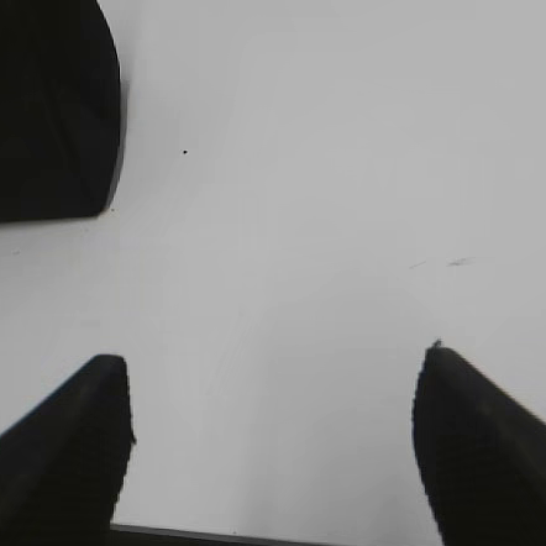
Would you need to slide right to line up with the bag seen at column 20, row 111? Reply YES or NO. NO
From the tips of the fingers, how far forward along the approach axis is the bag seen at column 20, row 111? (in millimeters) 276
